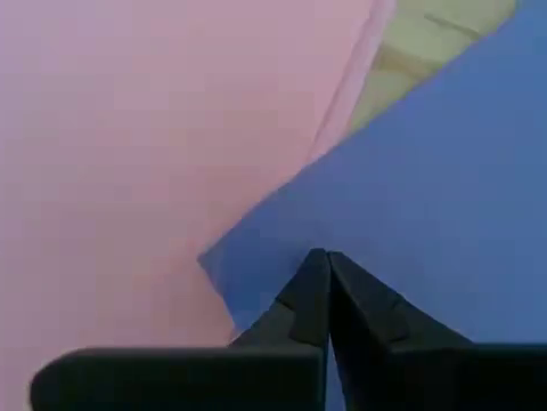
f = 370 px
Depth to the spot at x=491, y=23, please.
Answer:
I'd say 12.9 centimetres.
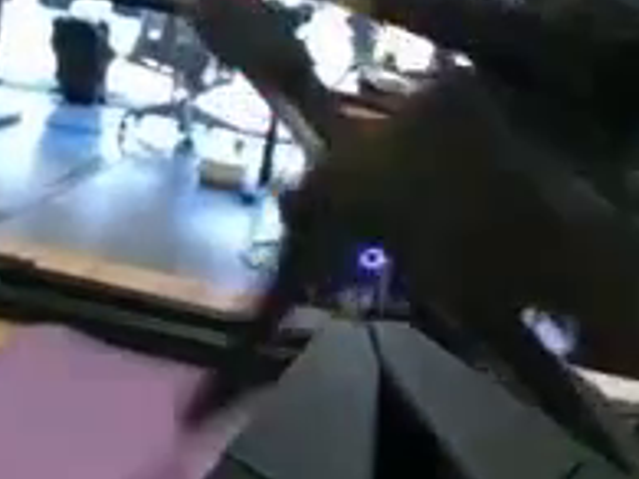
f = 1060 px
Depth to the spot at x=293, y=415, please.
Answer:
I'd say 8.4 centimetres.
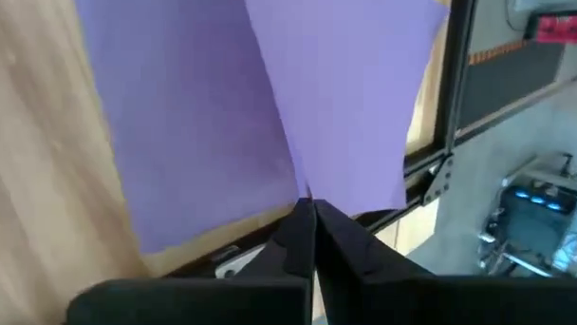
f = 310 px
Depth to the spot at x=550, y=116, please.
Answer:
I'd say 303.6 centimetres.
